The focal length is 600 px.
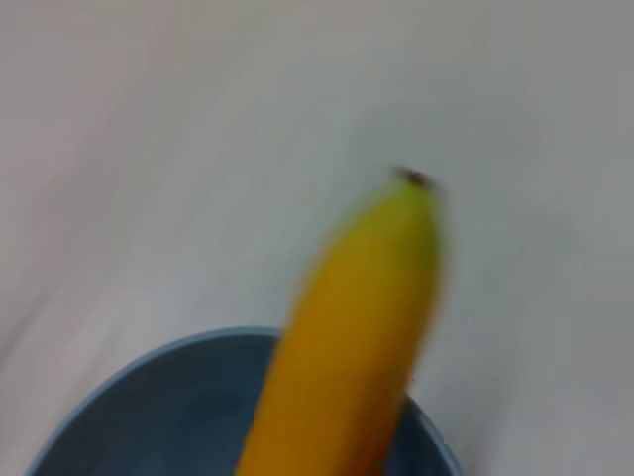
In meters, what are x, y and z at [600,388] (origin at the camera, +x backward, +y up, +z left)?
(-0.253, -0.062, -0.116)

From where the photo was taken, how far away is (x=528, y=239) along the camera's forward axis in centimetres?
30.1

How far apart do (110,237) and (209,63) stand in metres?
0.165

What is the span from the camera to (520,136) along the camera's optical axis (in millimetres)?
338

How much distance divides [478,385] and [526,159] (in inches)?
5.12

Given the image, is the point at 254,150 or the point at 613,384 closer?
the point at 613,384

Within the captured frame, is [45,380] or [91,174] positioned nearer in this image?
[45,380]

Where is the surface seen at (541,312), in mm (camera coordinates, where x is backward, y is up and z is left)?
(-279, -34, -100)

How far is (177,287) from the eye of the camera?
14.18 inches

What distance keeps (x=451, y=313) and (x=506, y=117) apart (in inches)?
5.04

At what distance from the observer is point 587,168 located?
0.312 meters

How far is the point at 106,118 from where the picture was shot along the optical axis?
48.2cm

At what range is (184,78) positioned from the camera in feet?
1.566

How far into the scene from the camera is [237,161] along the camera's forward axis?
40.5cm

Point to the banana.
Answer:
(347,338)

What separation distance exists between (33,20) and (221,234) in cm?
41.5

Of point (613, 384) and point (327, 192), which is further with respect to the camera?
point (327, 192)

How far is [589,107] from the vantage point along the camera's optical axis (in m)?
0.333
